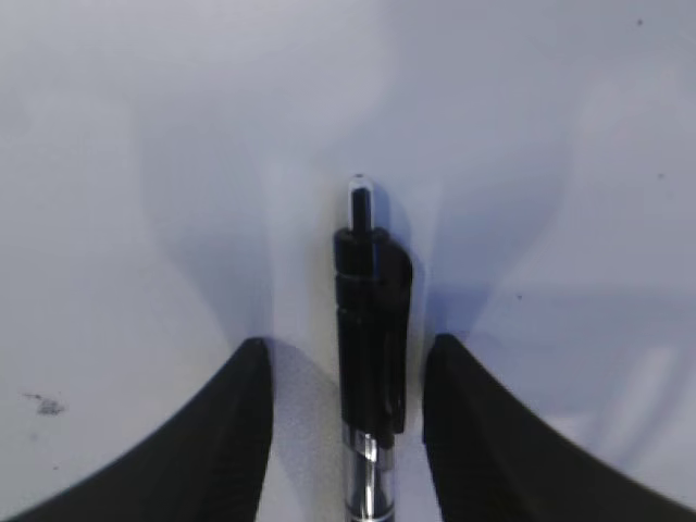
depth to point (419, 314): 0.12 m.
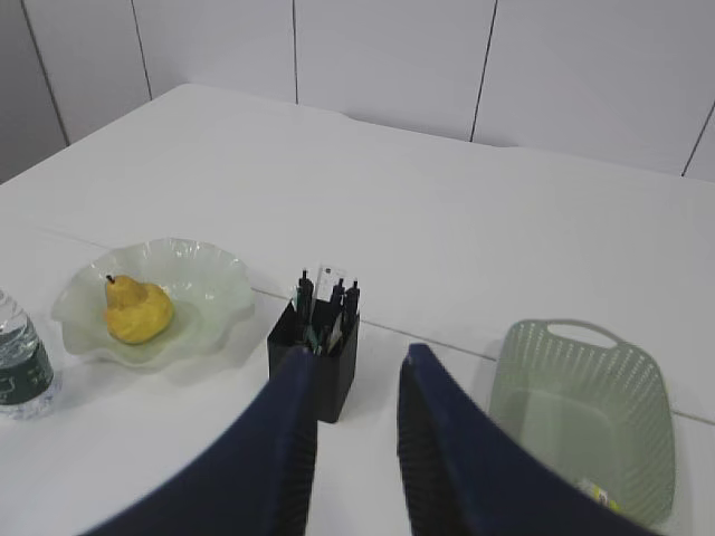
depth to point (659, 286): 0.77 m.
